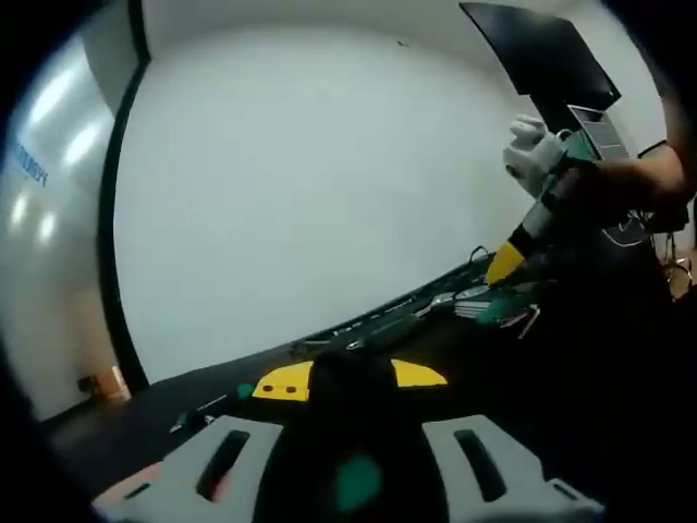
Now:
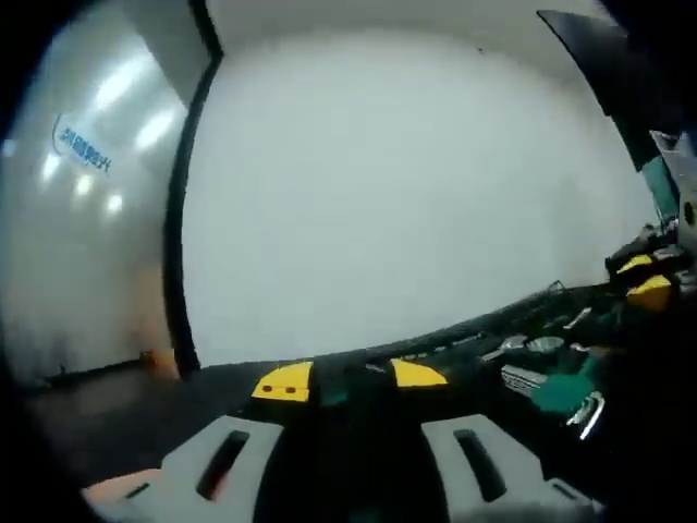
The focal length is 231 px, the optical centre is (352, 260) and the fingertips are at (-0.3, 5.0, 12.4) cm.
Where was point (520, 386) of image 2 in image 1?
[467, 312]
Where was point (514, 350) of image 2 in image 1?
[443, 303]
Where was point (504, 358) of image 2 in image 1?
[436, 310]
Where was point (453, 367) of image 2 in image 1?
[388, 325]
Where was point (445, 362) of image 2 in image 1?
[382, 325]
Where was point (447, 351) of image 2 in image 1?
[381, 317]
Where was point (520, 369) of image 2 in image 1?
[466, 302]
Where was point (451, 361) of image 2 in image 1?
[387, 323]
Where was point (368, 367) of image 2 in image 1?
[310, 343]
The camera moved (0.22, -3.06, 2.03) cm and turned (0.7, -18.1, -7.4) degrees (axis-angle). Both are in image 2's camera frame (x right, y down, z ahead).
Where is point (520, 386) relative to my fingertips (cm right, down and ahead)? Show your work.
In image 1: (467, 312)
Lens distortion: too large to triangulate
Depth by eye ≈ 14.4 cm
Right of the camera ≈ 15.1 cm
Down from the camera ≈ 11.3 cm
From the fingertips = (right, down, depth) − fingertips = (15.1, 11.3, 14.4) − (-0.3, 5.0, 12.4) = (15.4, 6.3, 2.0) cm
Would the fingertips close on that exact spot? no
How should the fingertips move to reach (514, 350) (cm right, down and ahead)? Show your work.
In image 1: (443, 303)
Lens distortion: too large to triangulate
Depth by eye ≈ 22.8 cm
Right of the camera ≈ 21.0 cm
Down from the camera ≈ 11.6 cm
From the fingertips = (right, down, depth) − fingertips = (21.0, 11.6, 22.8) − (-0.3, 5.0, 12.4) = (21.3, 6.6, 10.4) cm
Would the fingertips close on that exact spot? no
